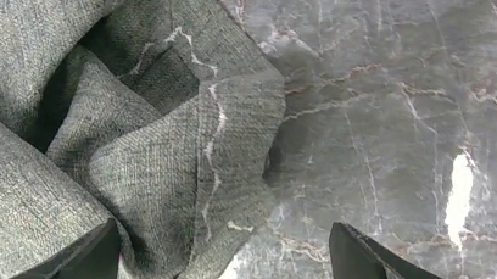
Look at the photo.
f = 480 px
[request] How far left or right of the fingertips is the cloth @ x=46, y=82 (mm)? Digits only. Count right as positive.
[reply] -73
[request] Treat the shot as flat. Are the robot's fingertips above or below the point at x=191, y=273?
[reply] above
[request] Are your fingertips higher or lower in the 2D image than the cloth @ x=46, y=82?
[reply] lower
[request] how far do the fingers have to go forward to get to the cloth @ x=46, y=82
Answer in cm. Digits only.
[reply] 7.2
